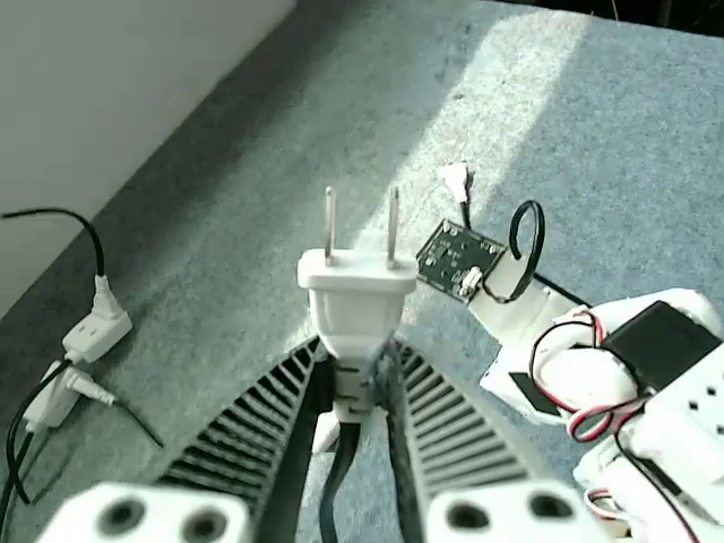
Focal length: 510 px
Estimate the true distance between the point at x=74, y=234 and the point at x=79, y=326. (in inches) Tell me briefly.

Just about 5.2 inches.

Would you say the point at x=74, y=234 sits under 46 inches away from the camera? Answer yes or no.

Yes.

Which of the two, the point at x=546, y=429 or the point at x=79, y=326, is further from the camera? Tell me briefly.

The point at x=79, y=326, I'd say.

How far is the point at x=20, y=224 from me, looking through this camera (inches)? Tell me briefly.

About 18.4 inches.

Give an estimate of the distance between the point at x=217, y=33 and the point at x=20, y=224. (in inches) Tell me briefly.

11.6 inches

